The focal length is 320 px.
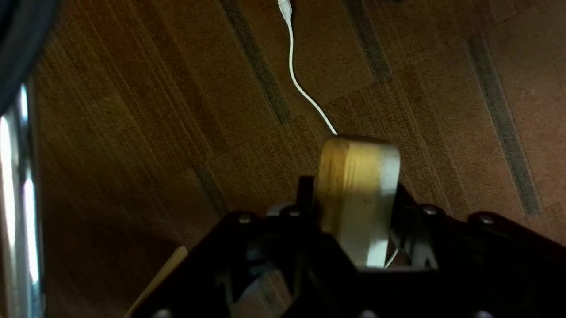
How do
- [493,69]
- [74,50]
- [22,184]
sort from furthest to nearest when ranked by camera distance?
[493,69] > [74,50] > [22,184]

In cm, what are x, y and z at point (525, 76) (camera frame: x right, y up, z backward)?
(74.0, 25.7, -100.2)

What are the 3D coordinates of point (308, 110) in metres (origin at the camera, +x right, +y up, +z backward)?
(0.071, 0.151, -0.995)

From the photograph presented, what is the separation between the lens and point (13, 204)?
0.128 metres

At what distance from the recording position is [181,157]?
1.003 m

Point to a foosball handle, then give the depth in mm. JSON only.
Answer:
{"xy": [360, 194], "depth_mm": 140}

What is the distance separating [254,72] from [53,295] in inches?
38.82

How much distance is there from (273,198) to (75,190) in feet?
2.014

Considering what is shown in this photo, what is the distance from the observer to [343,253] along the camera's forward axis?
94 mm

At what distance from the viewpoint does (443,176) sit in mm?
1057

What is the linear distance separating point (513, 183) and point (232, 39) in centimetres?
100.8

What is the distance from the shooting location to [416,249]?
125 millimetres

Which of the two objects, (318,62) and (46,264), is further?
(46,264)

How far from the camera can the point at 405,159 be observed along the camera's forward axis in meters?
1.041

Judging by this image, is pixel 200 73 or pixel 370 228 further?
pixel 200 73

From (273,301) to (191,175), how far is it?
0.522 m

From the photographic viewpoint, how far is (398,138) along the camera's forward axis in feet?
3.365

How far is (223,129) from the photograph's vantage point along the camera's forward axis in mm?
994
